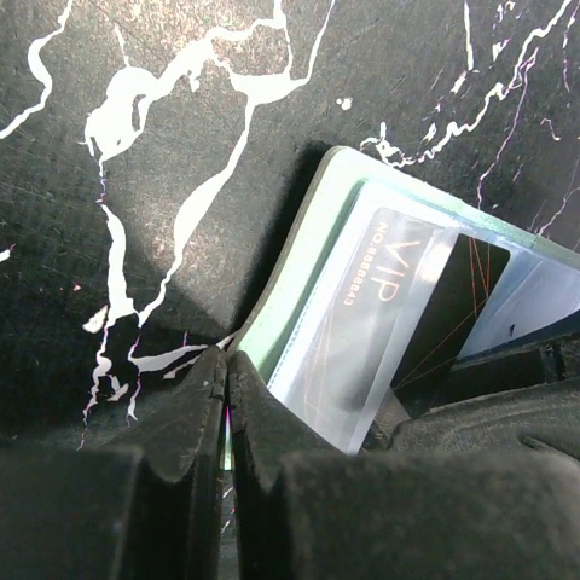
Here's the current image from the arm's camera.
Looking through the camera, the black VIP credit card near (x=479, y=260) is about 0.170 meters away.
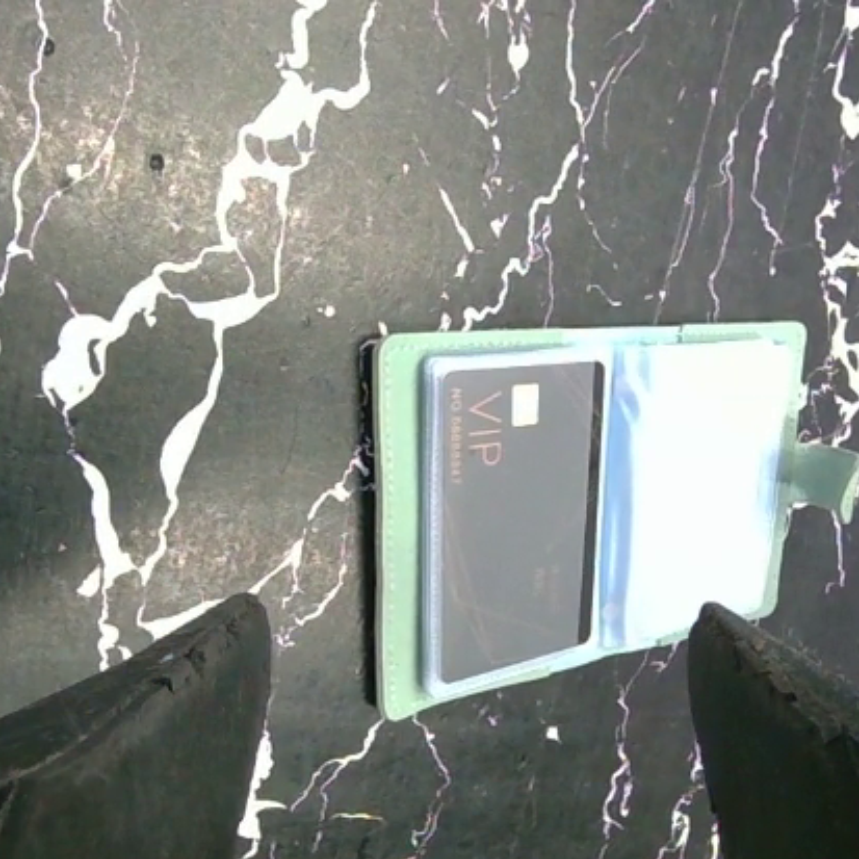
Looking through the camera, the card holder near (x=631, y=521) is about 0.273 meters away.
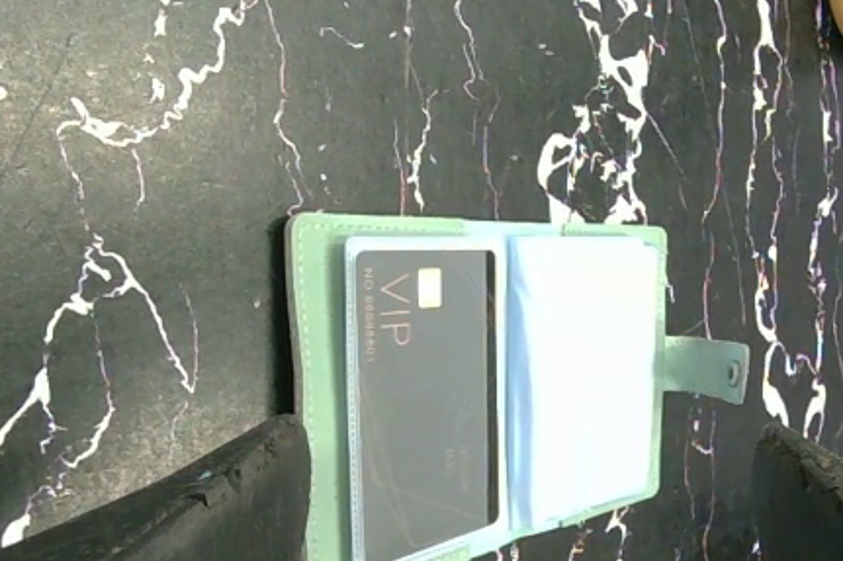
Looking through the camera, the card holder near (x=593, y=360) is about 0.293 meters away.
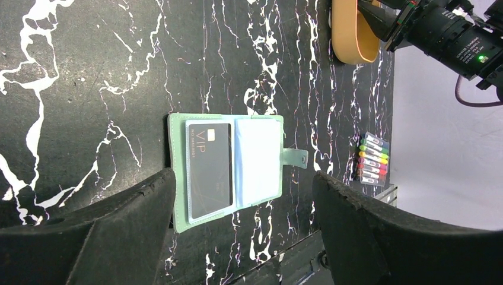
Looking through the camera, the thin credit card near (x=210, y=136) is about 0.242 meters away.
